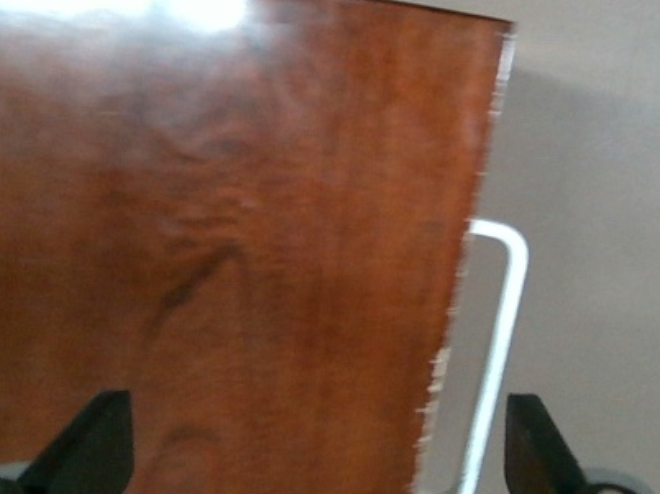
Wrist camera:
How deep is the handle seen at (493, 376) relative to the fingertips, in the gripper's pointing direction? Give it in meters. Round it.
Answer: Roughly 0.17 meters.
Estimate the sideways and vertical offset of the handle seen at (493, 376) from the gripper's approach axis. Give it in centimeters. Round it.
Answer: 8 centimeters right / 5 centimeters down.
